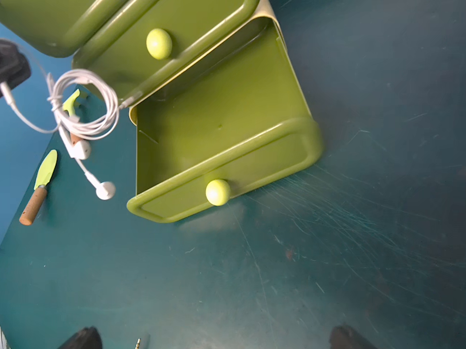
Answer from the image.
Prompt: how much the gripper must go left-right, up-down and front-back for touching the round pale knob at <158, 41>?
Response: 47 mm to the left, then 114 mm up, then 201 mm forward

